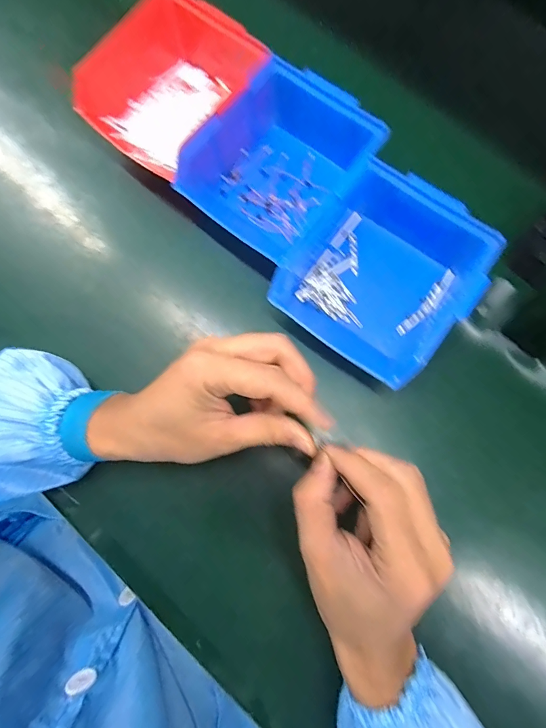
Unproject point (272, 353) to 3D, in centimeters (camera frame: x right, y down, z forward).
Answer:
(0.0, -0.7, 23.7)

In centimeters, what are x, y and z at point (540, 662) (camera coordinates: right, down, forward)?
(19.4, 21.7, 27.5)

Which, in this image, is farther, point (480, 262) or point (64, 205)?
point (64, 205)

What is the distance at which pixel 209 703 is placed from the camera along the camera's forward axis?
1.183 feet

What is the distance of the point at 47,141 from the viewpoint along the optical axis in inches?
14.78

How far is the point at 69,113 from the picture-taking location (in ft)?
1.216

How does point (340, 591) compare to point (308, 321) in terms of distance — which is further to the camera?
point (308, 321)

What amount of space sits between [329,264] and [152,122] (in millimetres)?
221

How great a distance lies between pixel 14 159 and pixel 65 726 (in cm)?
45.9

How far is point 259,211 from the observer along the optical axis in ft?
1.155

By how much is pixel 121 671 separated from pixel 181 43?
54.3 centimetres

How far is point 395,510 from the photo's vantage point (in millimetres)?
197

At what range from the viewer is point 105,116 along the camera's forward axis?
0.351 m

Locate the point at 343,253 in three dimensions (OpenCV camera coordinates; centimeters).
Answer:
(6.3, -9.9, 34.2)

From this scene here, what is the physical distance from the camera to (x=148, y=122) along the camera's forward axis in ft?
1.192

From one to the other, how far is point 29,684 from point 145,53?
498 mm

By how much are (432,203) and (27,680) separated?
43.2 cm

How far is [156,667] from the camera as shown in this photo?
0.321 metres

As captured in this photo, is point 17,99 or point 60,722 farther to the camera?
point 17,99

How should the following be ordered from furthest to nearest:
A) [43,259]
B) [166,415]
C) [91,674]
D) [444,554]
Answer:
[43,259] > [91,674] > [166,415] > [444,554]

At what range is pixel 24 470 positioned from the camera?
0.264 meters

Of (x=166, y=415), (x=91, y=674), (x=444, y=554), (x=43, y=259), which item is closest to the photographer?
(x=444, y=554)

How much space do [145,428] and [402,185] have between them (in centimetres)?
25.9
